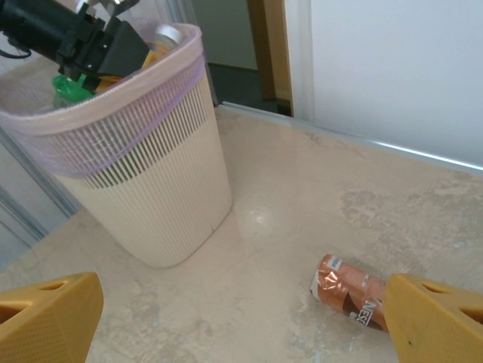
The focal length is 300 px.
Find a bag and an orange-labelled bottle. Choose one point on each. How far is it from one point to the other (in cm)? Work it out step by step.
Bag: at (113, 106), depth ≈ 28.6 cm
Orange-labelled bottle: at (349, 291), depth ≈ 34.4 cm
Offset across the image ≈ 32.0 cm
Depth offset = 34.4 − 28.6 = 5.8 cm
Straight-line distance = √(offset across the image² + depth offset²) = √(32.0² + 5.8²) = 32.5 cm
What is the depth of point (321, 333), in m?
0.367
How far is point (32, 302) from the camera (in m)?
0.072
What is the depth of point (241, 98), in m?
2.558
